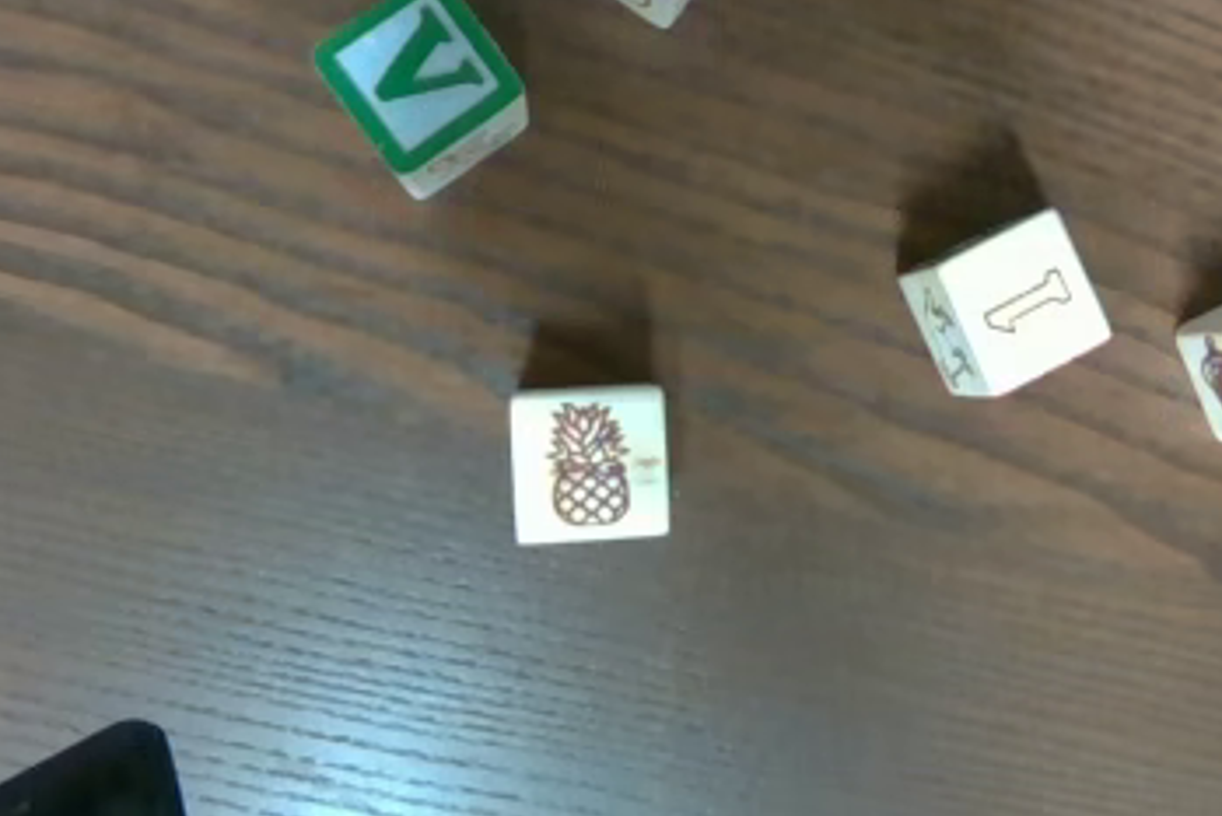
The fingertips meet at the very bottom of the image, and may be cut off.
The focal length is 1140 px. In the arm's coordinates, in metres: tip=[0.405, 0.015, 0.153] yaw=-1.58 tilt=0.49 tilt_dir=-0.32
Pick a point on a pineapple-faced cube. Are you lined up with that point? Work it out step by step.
Pineapple-faced cube: at (586, 429)
Going straight down, the gripper lands at: (592, 550)
Offset right in the picture: about -0.003 m
Offset up in the picture: about 0.028 m
Picture right, in the arm's axes = (cos(yaw), sin(yaw)) = (cos(-1.58), sin(-1.58)) = (-0.009, -1.000)
Picture up, in the arm's axes = (-sin(yaw), cos(yaw)) = (1.000, -0.009)
Move = offset right * picture right + offset up * picture up = -0.003 * (-0.009, -1.000) + 0.028 * (1.000, -0.009) = (0.028, 0.003) m
New position = tip + move = (0.405, 0.015) + (0.028, 0.003) = (0.433, 0.018) m
Distance to move = sqrt(0.028^2 + 0.003^2) = 0.028 m
Lined up (within 0.02 m)? 0.028 >= 0.02, so no
